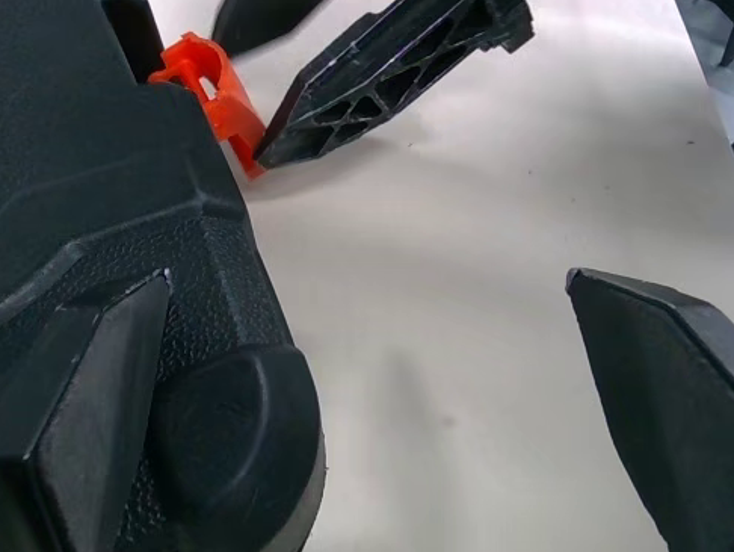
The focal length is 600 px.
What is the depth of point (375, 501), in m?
0.14
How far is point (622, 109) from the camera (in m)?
0.23
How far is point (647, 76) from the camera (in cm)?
24.3
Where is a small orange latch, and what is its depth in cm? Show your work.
Pixel: (194, 59)
Opposite edges: (168, 49), (262, 139)
Size in the image = √((262 - 168)² + (139 - 49)²) = 130 px
Real size ≈ 3.5 cm
Depth = focal length · real size / size in the image = 600 · 3.5 / 130 = 16.2 cm
